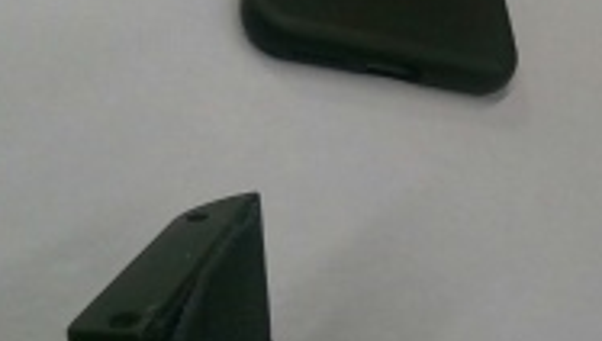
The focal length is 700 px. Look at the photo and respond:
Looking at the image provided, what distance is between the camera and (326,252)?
0.515 ft

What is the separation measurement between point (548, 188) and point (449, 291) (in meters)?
0.048

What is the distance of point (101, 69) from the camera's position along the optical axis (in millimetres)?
173

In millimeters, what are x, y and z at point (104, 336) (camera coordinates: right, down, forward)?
(-18, 16, 70)

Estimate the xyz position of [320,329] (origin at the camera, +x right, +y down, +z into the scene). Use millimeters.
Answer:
(4, 33, 146)

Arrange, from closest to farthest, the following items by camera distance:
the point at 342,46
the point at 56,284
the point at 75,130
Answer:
the point at 56,284 < the point at 75,130 < the point at 342,46

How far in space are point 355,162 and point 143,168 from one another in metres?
0.049

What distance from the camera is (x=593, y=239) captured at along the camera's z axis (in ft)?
0.580

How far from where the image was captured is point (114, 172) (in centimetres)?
15.8

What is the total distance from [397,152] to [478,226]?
0.028 m

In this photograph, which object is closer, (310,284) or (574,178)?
(310,284)

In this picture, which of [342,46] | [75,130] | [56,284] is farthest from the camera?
[342,46]

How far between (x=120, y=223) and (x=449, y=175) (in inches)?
3.14

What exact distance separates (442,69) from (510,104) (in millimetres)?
26

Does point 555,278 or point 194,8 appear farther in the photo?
point 194,8

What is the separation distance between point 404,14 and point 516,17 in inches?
1.98

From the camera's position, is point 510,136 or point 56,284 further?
point 510,136

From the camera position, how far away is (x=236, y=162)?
0.166m

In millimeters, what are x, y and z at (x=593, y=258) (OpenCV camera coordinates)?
(77, 23, 173)

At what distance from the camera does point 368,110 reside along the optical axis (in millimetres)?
184

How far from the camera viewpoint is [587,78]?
0.214m

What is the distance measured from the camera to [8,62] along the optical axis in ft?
0.552

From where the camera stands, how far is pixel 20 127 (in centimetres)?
16.0
